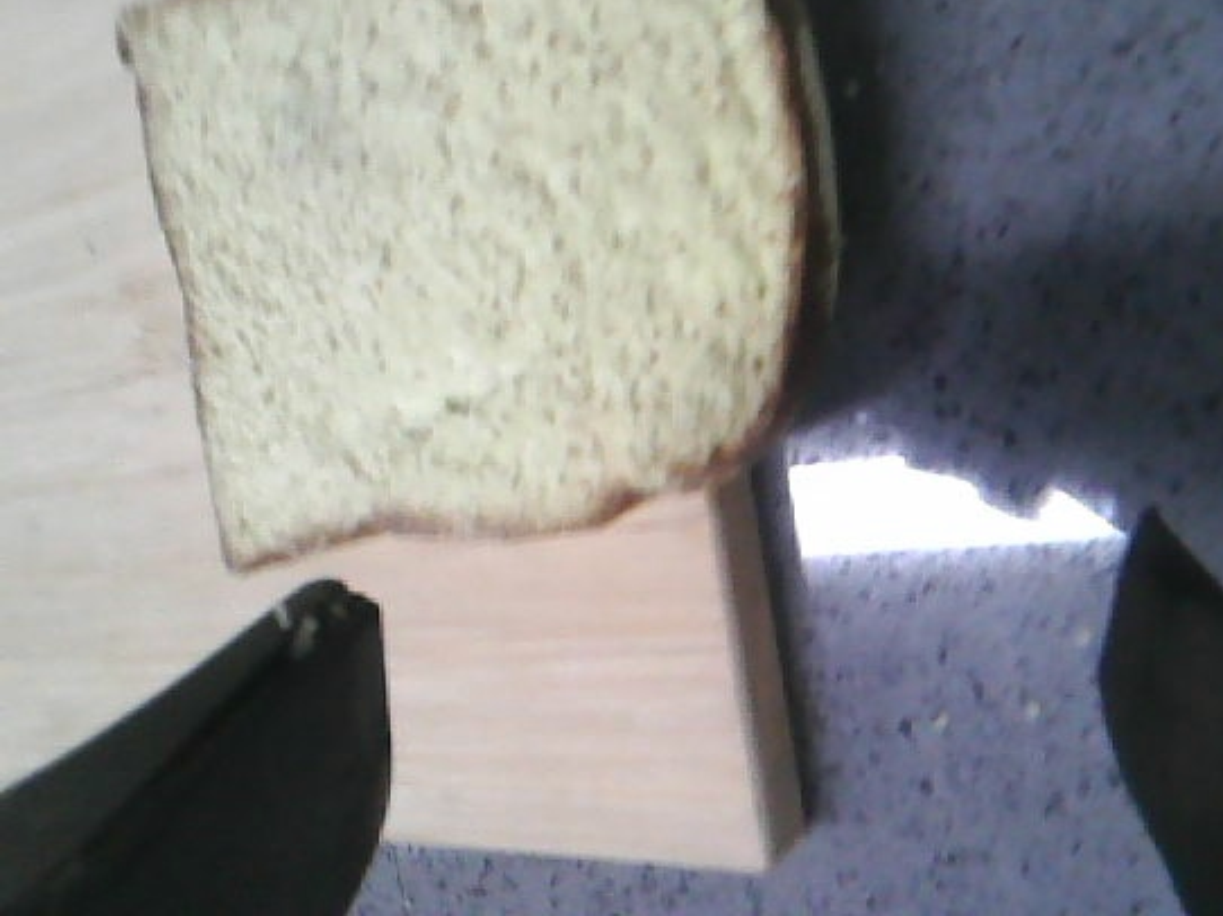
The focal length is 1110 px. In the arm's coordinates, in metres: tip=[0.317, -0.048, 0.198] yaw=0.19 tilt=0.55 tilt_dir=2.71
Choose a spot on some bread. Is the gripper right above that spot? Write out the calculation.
Bread: at (488, 150)
Going straight down, the gripper lands at: (970, 501)
Error right in the image ≈ -0.075 m
Error up in the image ≈ 0.064 m
Image right, in the arm's axes = (cos(yaw), sin(yaw)) = (cos(0.19), sin(0.19)) = (0.982, 0.189)
Image up, in the arm's axes = (-sin(yaw), cos(yaw)) = (-0.189, 0.982)
Move = error right · image right + error up · image up = -0.075 · (0.982, 0.189) + 0.064 · (-0.189, 0.982) = (-0.086, 0.049) m
Target = tip + move = (0.317, -0.048) + (-0.086, 0.049) = (0.231, 0.001) m
Distance to move = √((-0.086)² + 0.049²) = 0.099 m
Lined up (within 0.02 m)? 0.099 ≥ 0.02, so no
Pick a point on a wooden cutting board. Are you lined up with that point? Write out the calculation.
Wooden cutting board: at (590, 689)
Going straight down, the gripper lands at: (970, 501)
Error right in the image ≈ -0.071 m
Error up in the image ≈ -0.038 m
Image right, in the arm's axes = (cos(yaw), sin(yaw)) = (cos(0.19), sin(0.19)) = (0.982, 0.189)
Image up, in the arm's axes = (-sin(yaw), cos(yaw)) = (-0.189, 0.982)
Move = error right · image right + error up · image up = -0.071 · (0.982, 0.189) + (-0.038) · (-0.189, 0.982) = (-0.063, -0.051) m
Target = tip + move = (0.317, -0.048) + (-0.063, -0.051) = (0.254, -0.099) m
Distance to move = √((-0.063)² + (-0.051)²) = 0.081 m
Lined up (within 0.02 m)? 0.081 ≥ 0.02, so no
